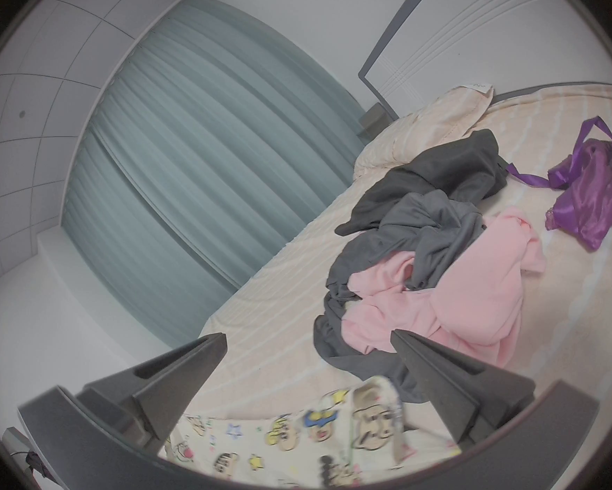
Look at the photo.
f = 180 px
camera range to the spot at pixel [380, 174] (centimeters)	68.4
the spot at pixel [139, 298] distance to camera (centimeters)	157.3
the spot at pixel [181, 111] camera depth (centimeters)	104.2
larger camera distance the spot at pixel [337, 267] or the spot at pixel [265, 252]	spot at pixel [265, 252]
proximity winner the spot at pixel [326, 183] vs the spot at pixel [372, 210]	spot at pixel [372, 210]
